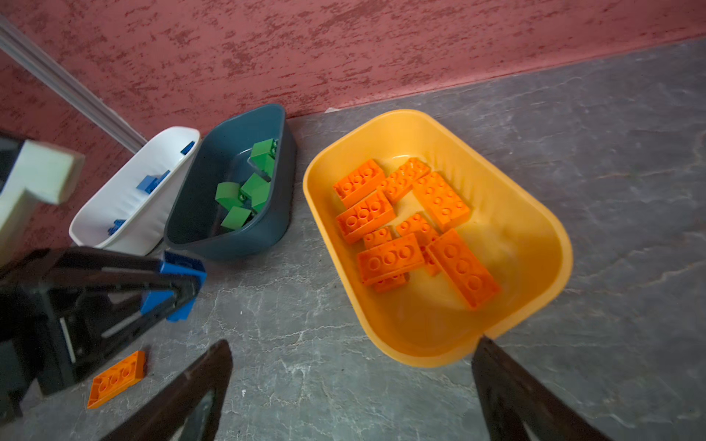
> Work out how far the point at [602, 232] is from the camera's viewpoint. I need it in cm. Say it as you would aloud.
Twenty-three centimetres
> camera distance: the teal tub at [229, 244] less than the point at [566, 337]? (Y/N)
N
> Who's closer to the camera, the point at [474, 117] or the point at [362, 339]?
The point at [362, 339]
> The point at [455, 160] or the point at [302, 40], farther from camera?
The point at [302, 40]
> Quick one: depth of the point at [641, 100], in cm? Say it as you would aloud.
Twenty-eight centimetres
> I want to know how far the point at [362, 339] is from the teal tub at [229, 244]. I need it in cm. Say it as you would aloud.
Nineteen centimetres
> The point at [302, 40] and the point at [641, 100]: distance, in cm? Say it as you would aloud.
Forty-five centimetres
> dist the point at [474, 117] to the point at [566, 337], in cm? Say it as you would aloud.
Twenty-six centimetres
